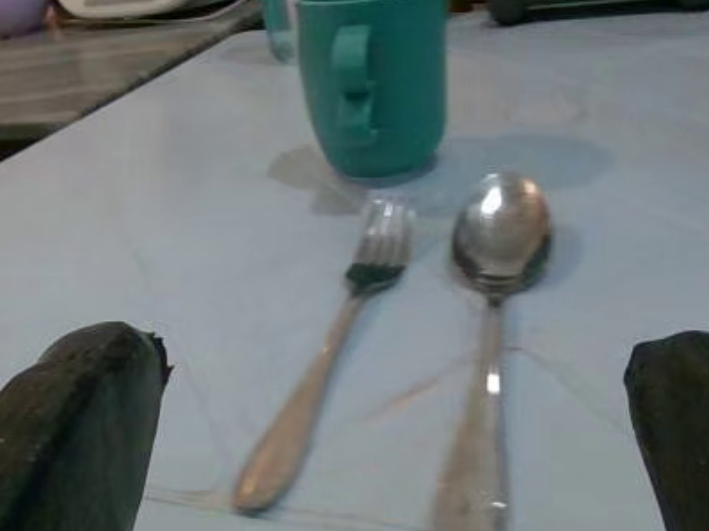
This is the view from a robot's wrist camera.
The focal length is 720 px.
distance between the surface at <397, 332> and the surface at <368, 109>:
12.5 centimetres.
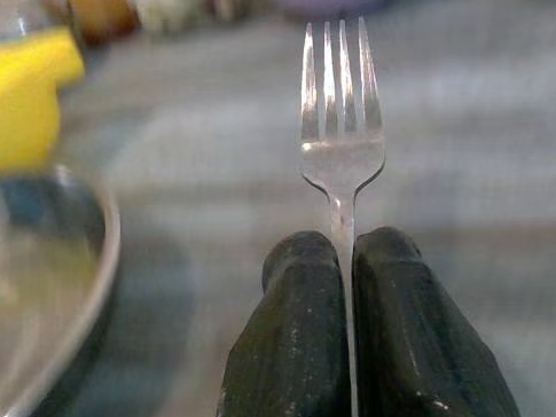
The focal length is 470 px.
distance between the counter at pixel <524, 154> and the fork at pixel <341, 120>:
7.5 centimetres.
